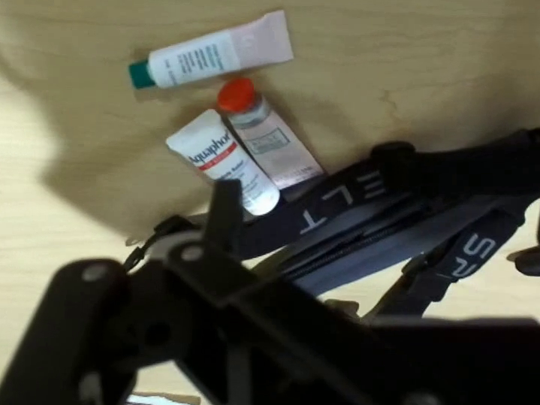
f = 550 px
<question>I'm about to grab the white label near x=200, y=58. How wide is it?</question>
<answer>1.6cm</answer>
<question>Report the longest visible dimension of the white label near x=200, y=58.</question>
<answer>3.7cm</answer>
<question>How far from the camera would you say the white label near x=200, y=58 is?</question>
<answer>22.9cm</answer>
